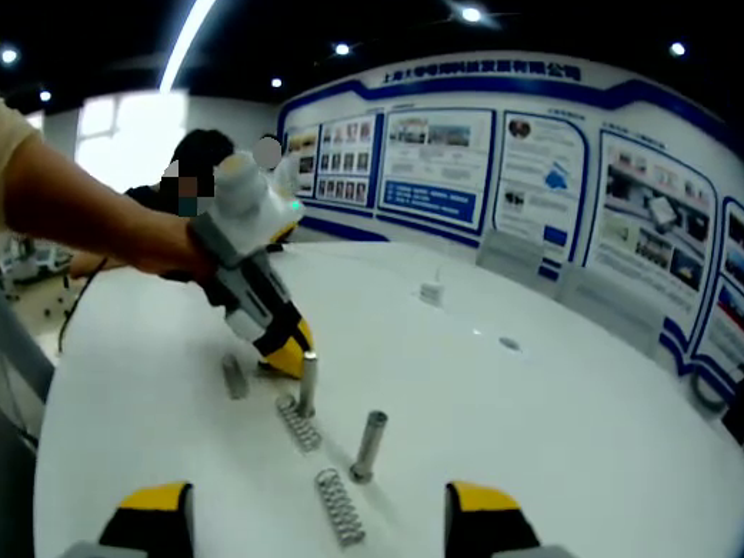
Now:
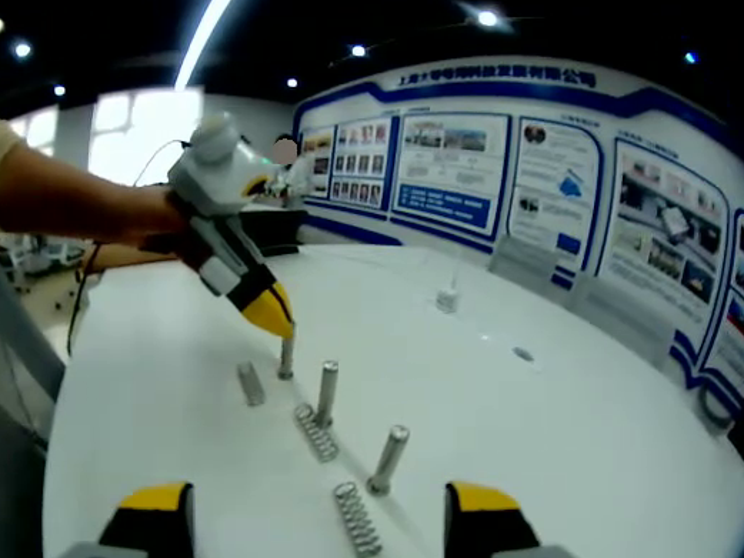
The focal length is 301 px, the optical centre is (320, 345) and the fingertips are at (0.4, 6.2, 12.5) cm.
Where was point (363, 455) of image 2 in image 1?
[345, 443]
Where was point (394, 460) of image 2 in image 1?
[375, 446]
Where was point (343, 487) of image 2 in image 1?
[324, 474]
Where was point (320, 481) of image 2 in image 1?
[303, 470]
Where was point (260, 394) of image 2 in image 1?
[243, 387]
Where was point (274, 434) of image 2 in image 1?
[259, 426]
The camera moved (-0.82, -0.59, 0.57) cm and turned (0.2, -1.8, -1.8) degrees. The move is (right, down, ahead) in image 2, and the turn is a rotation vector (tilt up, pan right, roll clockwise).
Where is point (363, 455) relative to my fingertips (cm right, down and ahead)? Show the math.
Match in image 1: (345, 443)
Lens distortion: too large to triangulate
Estimated depth ~ 21.7 cm
Right of the camera ~ 3.3 cm
Down from the camera ~ 8.4 cm
From the fingertips = (right, down, depth) - fingertips = (3.3, 8.4, 21.7) - (0.4, 6.2, 12.5) = (2.9, 2.2, 9.2) cm
Between the fingers? no
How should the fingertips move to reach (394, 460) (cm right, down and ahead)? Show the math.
Match in image 1: (375, 446)
Lens distortion: too large to triangulate
Estimated depth ~ 17.2 cm
Right of the camera ~ 4.6 cm
Down from the camera ~ 7.1 cm
From the fingertips = (right, down, depth) - fingertips = (4.6, 7.1, 17.2) - (0.4, 6.2, 12.5) = (4.2, 0.9, 4.7) cm
Between the fingers? no
